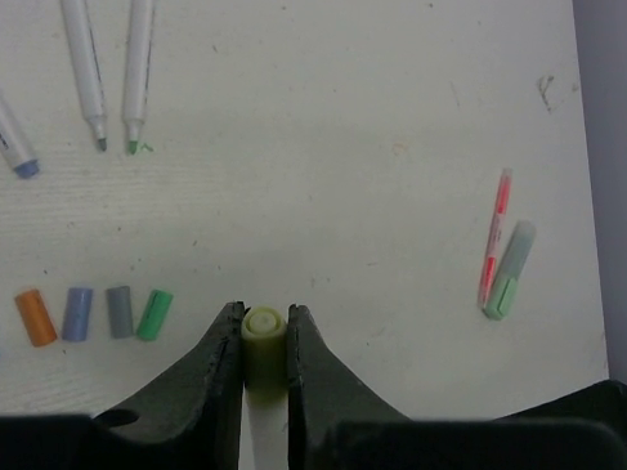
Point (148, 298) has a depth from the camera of 31.5 centimeters.
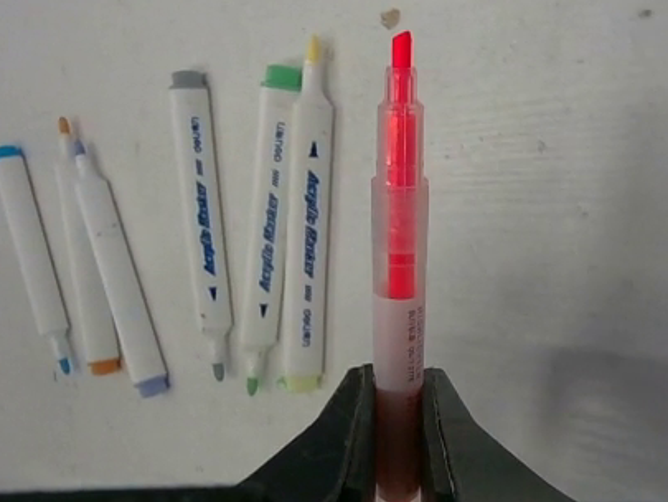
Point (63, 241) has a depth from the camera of 31.5 centimeters.
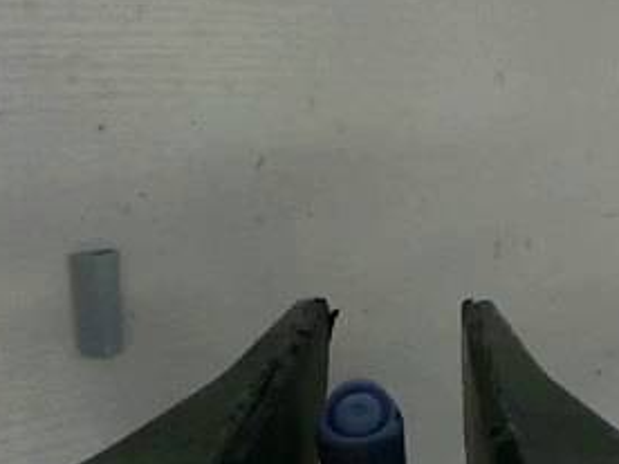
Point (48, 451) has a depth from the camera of 26.9 centimeters.
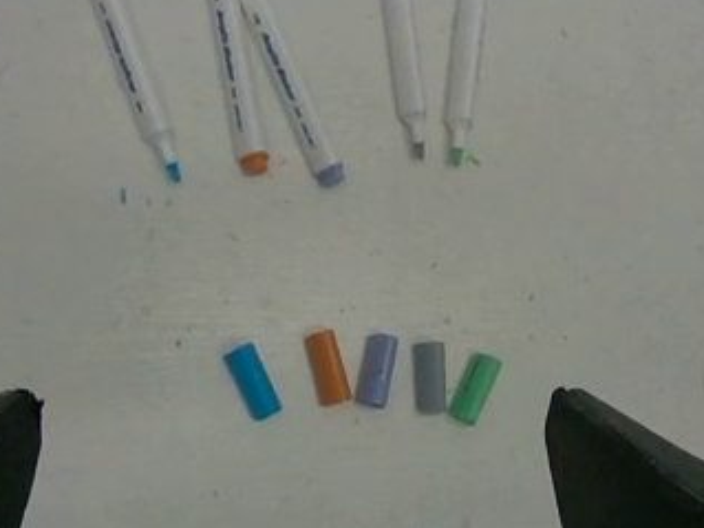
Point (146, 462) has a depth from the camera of 33.5 centimeters.
